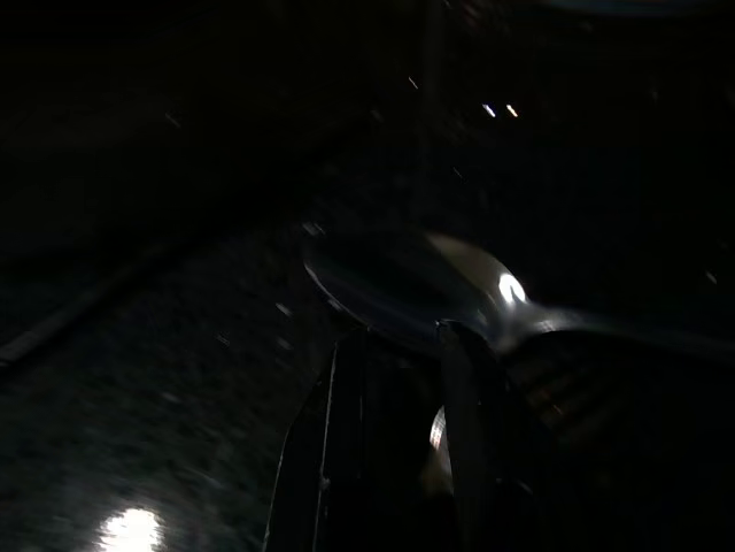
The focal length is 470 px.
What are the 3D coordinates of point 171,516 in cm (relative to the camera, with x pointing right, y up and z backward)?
(-4.8, -6.0, -11.3)

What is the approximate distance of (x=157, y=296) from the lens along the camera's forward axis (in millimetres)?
160

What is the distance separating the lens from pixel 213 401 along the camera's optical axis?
0.13 metres

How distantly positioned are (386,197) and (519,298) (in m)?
0.08

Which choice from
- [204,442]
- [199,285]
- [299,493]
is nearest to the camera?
[299,493]

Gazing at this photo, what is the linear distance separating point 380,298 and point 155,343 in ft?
0.24

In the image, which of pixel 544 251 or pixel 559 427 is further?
pixel 544 251

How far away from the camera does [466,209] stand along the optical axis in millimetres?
195

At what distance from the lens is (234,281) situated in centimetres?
16.5

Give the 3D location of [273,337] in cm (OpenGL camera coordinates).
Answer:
(-3.0, -2.1, -15.0)

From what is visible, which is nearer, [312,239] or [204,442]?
[204,442]

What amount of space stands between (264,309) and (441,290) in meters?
0.06

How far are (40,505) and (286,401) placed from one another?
0.208 feet

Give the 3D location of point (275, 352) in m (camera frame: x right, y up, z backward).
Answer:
(-0.029, -0.026, -0.146)

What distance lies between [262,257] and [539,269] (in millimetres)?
102

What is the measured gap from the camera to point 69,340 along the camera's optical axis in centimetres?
14.6

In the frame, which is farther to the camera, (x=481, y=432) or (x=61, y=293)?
(x=61, y=293)

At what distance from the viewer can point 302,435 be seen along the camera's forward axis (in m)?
0.07

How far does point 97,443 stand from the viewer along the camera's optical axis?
125 millimetres

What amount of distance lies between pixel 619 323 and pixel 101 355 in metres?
0.17

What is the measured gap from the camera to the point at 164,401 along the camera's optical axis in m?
0.13

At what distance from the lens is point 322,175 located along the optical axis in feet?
0.68

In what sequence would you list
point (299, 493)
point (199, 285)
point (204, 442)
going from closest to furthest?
1. point (299, 493)
2. point (204, 442)
3. point (199, 285)
